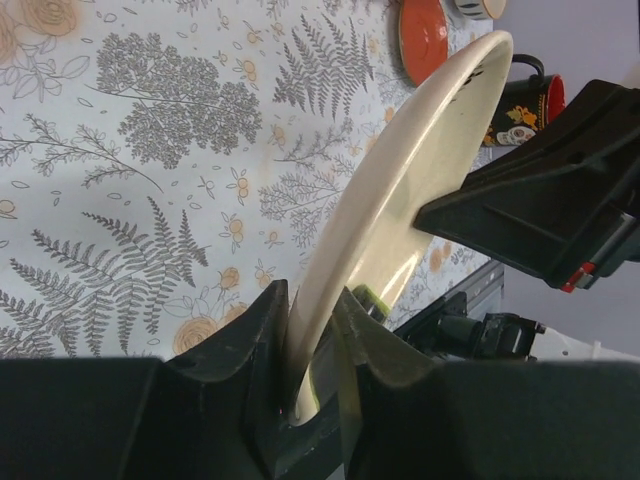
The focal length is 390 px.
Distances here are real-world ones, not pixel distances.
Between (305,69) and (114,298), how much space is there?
0.853ft

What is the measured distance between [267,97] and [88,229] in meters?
0.182

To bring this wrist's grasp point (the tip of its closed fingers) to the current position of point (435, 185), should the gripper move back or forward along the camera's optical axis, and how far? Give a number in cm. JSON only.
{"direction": "forward", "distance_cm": 4.8}

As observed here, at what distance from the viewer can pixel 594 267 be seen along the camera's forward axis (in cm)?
20.1

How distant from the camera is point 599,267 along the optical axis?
0.657 feet

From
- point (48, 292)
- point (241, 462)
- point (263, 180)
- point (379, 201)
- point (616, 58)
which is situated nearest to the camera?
point (241, 462)

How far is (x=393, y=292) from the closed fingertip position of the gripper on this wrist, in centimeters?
7.9

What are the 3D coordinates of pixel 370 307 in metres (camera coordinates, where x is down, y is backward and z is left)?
(0.033, -0.201, -0.030)

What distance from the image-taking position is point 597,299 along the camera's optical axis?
28.18 inches

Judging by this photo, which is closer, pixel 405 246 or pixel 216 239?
pixel 405 246

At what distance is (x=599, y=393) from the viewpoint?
0.032 metres

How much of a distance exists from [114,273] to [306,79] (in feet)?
0.796

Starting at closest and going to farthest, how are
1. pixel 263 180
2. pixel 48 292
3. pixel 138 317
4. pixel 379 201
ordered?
pixel 379 201 → pixel 48 292 → pixel 138 317 → pixel 263 180

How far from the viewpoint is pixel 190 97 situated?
0.947ft

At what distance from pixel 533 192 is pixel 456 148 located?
0.050 m

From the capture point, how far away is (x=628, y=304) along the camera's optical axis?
2.244 feet

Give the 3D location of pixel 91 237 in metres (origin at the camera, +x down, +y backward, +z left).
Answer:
(-0.004, -0.250, 0.142)

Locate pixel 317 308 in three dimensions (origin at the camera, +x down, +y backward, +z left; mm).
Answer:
(16, -100, -1)

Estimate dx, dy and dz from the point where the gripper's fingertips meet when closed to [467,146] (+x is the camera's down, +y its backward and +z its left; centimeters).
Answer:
(-6.4, -3.4, -7.4)

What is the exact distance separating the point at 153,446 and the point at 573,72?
2.675 feet

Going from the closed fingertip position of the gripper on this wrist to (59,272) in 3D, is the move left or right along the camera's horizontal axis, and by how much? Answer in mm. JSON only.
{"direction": "left", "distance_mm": 154}

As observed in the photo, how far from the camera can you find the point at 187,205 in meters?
0.296

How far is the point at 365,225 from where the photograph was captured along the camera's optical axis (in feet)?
0.312

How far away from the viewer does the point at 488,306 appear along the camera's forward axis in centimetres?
78.9

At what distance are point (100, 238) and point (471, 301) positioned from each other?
646mm

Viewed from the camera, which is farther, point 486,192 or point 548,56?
point 548,56

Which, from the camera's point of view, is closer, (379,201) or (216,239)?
(379,201)
